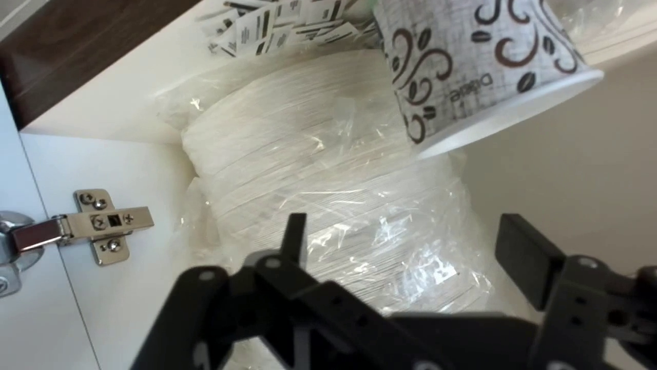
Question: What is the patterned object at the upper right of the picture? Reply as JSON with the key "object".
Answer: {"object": "paper cup"}

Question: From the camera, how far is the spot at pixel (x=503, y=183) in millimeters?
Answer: Around 429 millimeters.

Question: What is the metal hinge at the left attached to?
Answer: The metal hinge is attached to the white panels of the cabinet.

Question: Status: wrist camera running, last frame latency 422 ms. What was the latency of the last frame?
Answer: The last frame latency was 422 ms.

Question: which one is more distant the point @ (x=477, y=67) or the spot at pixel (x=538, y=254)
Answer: Farther: the point @ (x=477, y=67)

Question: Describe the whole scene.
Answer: The view looks into a white cabinet with a metal hinge on the left. Inside are clear plastic packaging holding thin whitish items, a pile of small printed packets, and a paper cup decorated with brown swirls and coffee beans. Dark gripper parts show along the bottom edge.

